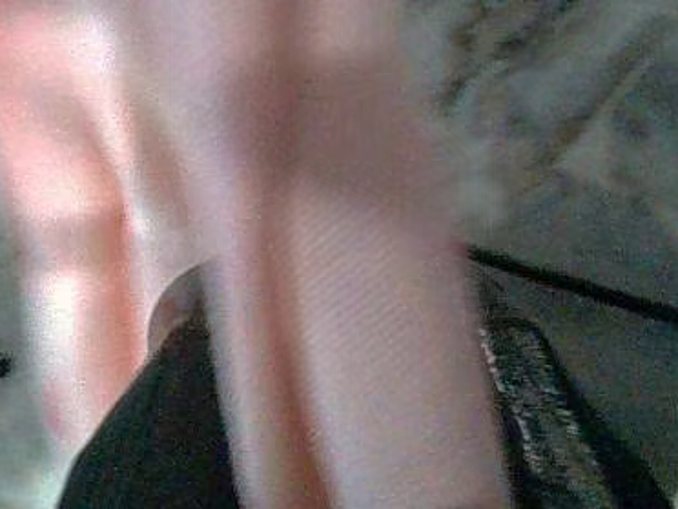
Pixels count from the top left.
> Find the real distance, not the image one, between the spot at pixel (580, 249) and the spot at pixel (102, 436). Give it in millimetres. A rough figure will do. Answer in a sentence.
Measured in 3D, the distance from the spot at pixel (580, 249) to the spot at pixel (102, 436) is 863 mm.
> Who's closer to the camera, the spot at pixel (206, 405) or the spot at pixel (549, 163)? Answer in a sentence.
When the spot at pixel (206, 405) and the spot at pixel (549, 163) are compared by distance to the camera, the closer is the spot at pixel (206, 405).
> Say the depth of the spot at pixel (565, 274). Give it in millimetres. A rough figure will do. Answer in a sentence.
The spot at pixel (565, 274) is at a depth of 859 mm.
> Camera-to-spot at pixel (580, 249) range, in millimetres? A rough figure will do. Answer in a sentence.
The spot at pixel (580, 249) appears at a camera distance of 872 mm.
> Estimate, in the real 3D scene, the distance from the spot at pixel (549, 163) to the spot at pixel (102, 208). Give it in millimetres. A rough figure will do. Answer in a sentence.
distance from the spot at pixel (549, 163) to the spot at pixel (102, 208) is roughly 854 mm
